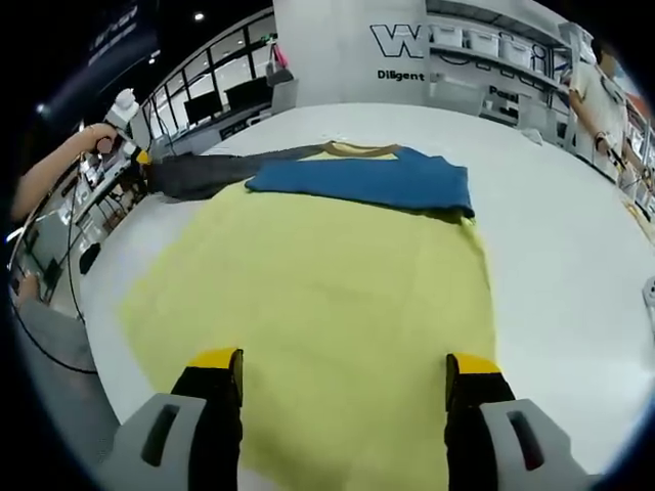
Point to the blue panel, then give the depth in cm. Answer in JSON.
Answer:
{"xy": [363, 181], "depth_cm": 25.2}

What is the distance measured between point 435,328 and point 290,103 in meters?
2.226

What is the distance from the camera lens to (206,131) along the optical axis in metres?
1.584

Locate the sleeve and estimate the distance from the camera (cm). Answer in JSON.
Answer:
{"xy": [220, 170], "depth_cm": 32.8}

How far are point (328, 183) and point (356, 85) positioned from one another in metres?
2.508

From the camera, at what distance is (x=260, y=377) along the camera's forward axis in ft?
0.378

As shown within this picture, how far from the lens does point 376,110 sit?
2.097 feet

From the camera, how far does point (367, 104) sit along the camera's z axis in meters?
0.772

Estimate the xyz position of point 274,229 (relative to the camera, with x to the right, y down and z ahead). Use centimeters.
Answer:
(-6.6, -2.7, 21.3)

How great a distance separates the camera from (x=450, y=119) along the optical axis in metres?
0.556

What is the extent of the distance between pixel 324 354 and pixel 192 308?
12.5cm

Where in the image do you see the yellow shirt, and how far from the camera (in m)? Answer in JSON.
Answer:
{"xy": [328, 307], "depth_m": 0.147}

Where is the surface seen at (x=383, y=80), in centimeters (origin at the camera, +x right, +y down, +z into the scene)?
(49.2, -198.5, 179.5)

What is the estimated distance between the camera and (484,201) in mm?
217

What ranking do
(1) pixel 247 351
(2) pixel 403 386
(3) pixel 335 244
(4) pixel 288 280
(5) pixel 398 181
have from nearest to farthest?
(2) pixel 403 386
(1) pixel 247 351
(4) pixel 288 280
(3) pixel 335 244
(5) pixel 398 181

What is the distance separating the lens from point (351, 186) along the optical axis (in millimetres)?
246

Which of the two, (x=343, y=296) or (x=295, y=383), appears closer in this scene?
(x=295, y=383)

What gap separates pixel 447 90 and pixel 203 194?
6.165 feet

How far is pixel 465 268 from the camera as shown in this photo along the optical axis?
15.4 cm

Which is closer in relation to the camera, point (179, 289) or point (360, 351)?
point (360, 351)
